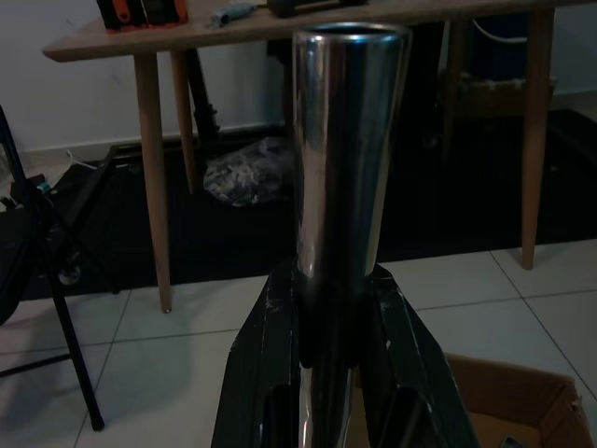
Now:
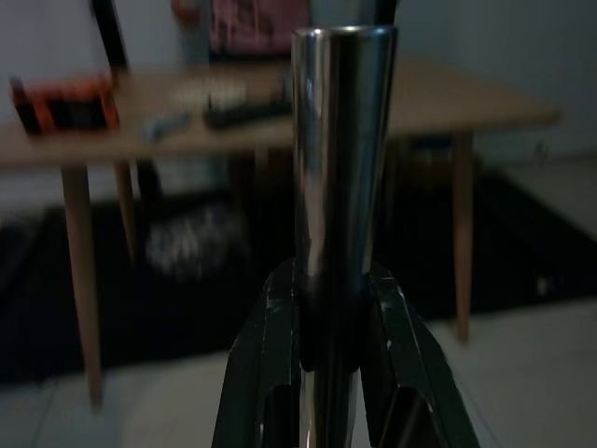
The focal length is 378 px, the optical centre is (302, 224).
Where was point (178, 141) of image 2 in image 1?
[246, 26]
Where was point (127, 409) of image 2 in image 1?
[193, 313]
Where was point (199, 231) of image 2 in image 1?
[254, 164]
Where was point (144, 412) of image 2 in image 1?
[208, 316]
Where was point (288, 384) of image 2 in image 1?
on the gripper
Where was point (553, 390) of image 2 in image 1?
out of view
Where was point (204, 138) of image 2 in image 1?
[271, 23]
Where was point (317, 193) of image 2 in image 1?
moved
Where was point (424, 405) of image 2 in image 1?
on the gripper
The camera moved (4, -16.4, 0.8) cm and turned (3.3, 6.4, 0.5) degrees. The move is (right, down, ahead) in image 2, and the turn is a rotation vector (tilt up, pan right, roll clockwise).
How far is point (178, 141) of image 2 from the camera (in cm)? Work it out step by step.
Match in image 1: (246, 26)
Lens distortion: small
With the camera's turn undone = (246, 26) rotated by (-3.3, -6.4, -0.5) degrees = (203, 49)
Parallax in y = 49 − 141 = -92 px
Pixels from centre = 49 − 224 = -175 px
Depth = (focal length × move down − pixels from centre × move ahead) ÷ parallax = (378 × (-16.4) − (-175) × 0.8) ÷ (-92) = (-6199.2 − (-140)) ÷ (-92) = -6059.2 ÷ (-92) = 65.9 cm
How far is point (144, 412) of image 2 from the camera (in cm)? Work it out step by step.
Match in image 1: (208, 316)
Lens distortion: small
With the camera's turn undone = (208, 316) rotated by (-3.3, -6.4, -0.5) degrees = (161, 344)
Parallax in y = 344 − 412 = -68 px
Pixels from centre = 344 − 224 = 120 px
Depth = (focal length × move down − pixels from centre × move ahead) ÷ parallax = (378 × (-16.4) − 120 × 0.8) ÷ (-68) = (-6199.2 − 96) ÷ (-68) = -6295.2 ÷ (-68) = 92.6 cm
